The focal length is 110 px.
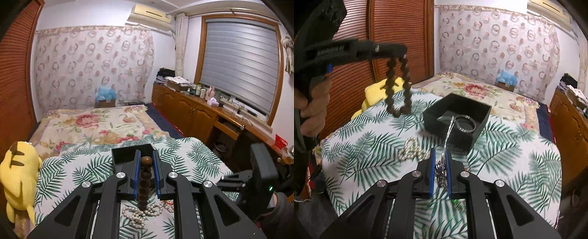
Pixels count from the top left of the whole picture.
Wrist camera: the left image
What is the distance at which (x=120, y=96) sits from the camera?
2.102 metres

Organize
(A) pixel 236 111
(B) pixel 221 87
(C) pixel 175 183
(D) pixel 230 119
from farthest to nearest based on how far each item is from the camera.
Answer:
(B) pixel 221 87 > (A) pixel 236 111 > (D) pixel 230 119 > (C) pixel 175 183

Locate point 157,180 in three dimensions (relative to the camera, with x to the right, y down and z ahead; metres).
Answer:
(0.008, 0.040, 0.076)

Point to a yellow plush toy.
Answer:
(18,176)

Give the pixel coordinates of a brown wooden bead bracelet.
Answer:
(144, 181)

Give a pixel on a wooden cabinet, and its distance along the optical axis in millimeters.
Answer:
[193, 108], 1492 millimeters

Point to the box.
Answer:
[128, 152]

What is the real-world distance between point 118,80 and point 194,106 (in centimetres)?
141.0

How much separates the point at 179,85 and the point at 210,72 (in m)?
0.639

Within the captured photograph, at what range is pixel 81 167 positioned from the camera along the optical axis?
296 mm

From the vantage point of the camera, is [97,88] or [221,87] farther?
[97,88]

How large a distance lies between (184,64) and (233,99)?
3.878ft

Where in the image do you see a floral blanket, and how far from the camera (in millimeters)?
(95, 125), 1025 millimeters

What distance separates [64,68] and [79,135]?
4.663 feet

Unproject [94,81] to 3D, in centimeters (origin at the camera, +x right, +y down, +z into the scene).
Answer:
(-93.6, -76.7, 174.9)

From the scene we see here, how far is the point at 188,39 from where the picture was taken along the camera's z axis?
1655 mm

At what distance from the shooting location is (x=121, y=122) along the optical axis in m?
1.138

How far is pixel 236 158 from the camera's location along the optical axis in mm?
694

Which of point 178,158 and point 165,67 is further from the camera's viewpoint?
point 165,67

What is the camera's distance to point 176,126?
6.027 ft

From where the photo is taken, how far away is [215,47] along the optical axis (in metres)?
1.290

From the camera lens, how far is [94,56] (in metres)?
1.519
